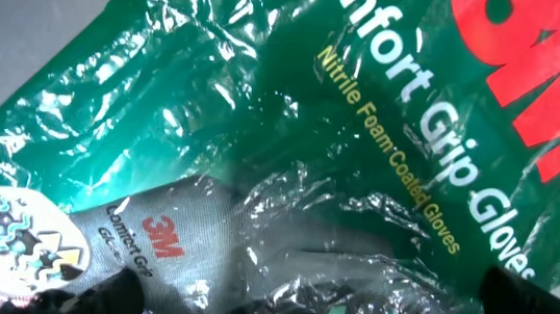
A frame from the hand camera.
to get to the green glove pack at (325, 115), which way does the gripper go and how far on each axis
0.00 metres to the right, 0.05 metres up, 0.01 metres forward.
